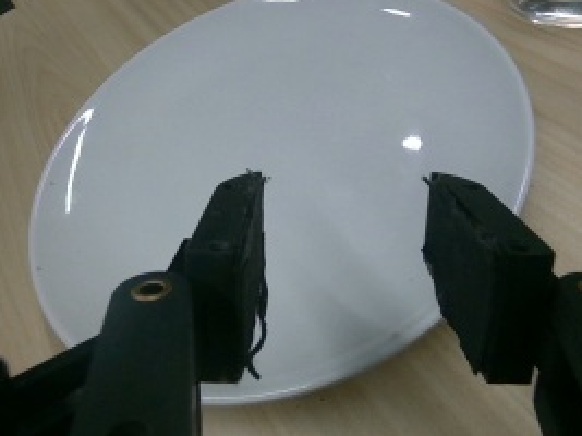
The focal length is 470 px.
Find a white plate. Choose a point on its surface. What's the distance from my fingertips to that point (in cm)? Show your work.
Where the fingertips would meet: pixel (341, 214), depth ≈ 11.2 cm
White plate: pixel (334, 86), depth ≈ 22.0 cm
Forward = object depth − fingertip depth = 22.0 − 11.2 = 10.8 cm
Right of the fingertips ≈ 0.6 cm
Down from the fingertips ≈ -5.2 cm
Distance = √(forward² + right² + down²) = √(10.8² + 0.6² + (-5.2)²) = 12.0 cm
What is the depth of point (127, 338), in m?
0.06
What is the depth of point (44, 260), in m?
0.18
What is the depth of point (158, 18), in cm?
31.5
